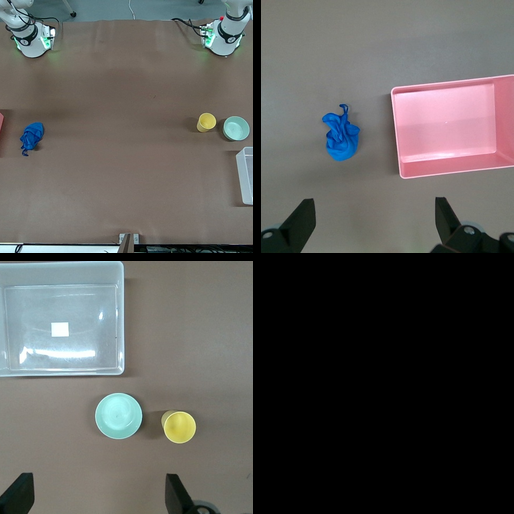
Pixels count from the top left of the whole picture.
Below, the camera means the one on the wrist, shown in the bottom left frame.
can u tell if the cup at x=179, y=427 is left or right of gripper
Answer: right
How far from the camera would you say the cup at x=179, y=427 is? (in inches) Round it.
Answer: 23
